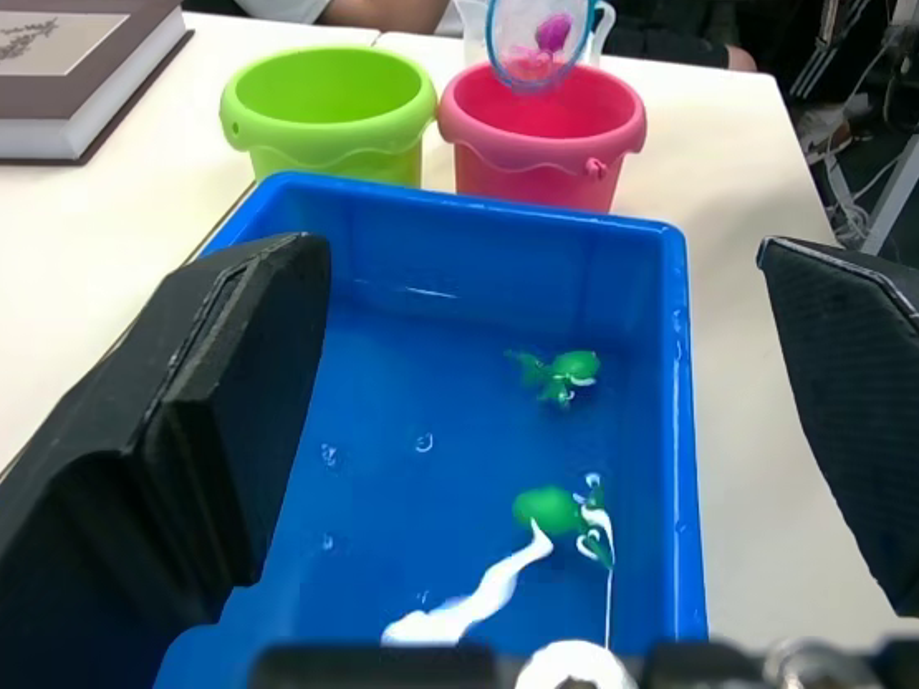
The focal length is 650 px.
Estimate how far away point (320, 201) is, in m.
0.314
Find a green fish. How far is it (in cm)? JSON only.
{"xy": [575, 370], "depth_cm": 30.0}
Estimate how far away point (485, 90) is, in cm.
39.3
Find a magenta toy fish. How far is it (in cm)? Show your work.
Pixel: (553, 33)
Edges: (546, 52), (558, 14)
Apparent span = √((558 - 546)² + (52 - 14)²) = 40 px
Actual span ≈ 2.2 cm
Distance from the camera = focal length · actual span / apparent span = 650 · 2.2 / 40 = 35.8 cm
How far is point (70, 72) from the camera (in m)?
0.507
